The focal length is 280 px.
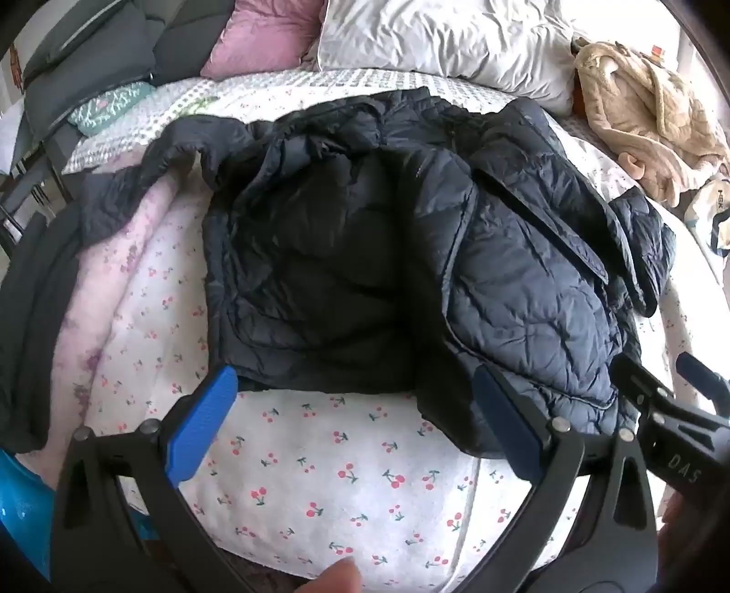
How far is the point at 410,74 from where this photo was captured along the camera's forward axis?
21.93 inches

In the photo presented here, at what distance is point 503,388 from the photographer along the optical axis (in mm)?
87

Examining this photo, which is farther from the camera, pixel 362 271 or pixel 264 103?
pixel 264 103

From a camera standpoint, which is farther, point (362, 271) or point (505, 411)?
point (362, 271)

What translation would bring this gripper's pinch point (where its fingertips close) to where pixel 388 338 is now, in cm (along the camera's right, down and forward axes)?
(2.5, -0.1, 7.6)

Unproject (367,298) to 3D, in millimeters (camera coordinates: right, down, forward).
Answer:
(9, 4, 210)

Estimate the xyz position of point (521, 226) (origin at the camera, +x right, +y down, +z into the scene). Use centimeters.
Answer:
(12.2, -4.9, 17.6)

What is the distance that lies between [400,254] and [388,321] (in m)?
0.051

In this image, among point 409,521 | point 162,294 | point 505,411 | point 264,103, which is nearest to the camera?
point 505,411

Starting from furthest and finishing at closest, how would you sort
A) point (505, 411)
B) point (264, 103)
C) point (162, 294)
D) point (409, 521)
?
point (264, 103)
point (162, 294)
point (409, 521)
point (505, 411)

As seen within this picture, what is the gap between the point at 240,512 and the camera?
154 millimetres

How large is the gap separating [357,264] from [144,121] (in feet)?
2.844

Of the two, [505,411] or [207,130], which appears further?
[207,130]

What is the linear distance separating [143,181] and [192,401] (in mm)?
292

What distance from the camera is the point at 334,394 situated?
0.209 meters

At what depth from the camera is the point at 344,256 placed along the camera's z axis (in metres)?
0.213

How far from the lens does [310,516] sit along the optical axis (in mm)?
158

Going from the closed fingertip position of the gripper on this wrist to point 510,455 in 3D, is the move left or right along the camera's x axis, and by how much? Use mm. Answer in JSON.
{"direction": "right", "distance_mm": 52}

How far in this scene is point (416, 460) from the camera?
18.5 cm

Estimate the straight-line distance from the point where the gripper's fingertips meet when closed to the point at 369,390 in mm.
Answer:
81

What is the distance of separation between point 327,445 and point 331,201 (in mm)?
193

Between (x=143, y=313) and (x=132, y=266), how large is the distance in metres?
0.063

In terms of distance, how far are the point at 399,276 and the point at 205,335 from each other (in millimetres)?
176

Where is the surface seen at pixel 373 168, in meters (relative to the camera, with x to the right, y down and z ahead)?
(0.015, -0.105, 0.220)

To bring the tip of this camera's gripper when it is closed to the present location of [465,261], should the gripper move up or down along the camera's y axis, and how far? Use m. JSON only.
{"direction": "up", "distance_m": 0.055}

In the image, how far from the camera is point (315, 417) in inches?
7.84

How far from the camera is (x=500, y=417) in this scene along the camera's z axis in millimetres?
83
